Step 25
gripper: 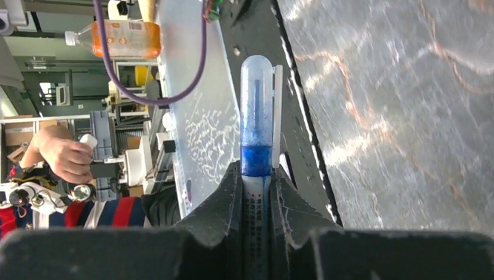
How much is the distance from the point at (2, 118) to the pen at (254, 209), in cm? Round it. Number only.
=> 425
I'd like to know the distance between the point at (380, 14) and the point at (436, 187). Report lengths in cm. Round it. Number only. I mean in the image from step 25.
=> 10
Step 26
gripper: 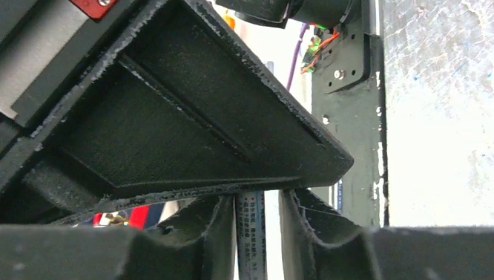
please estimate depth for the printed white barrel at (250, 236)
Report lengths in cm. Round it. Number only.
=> 11
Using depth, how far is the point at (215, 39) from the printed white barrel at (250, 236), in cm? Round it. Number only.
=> 7
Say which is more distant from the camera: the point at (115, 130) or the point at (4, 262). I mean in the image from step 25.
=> point at (115, 130)
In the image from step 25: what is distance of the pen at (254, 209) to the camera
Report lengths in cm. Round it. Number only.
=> 11
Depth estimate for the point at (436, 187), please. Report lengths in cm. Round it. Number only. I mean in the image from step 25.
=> 15
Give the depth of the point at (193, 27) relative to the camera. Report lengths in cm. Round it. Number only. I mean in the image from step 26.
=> 9
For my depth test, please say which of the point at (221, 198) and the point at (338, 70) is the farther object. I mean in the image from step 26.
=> point at (338, 70)
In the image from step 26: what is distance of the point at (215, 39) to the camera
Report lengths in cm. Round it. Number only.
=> 9
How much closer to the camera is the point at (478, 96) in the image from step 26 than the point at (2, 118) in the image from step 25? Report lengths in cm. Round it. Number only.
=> 327
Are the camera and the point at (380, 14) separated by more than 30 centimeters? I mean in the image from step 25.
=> no
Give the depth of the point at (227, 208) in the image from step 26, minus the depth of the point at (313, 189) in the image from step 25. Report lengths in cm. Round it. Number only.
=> -16
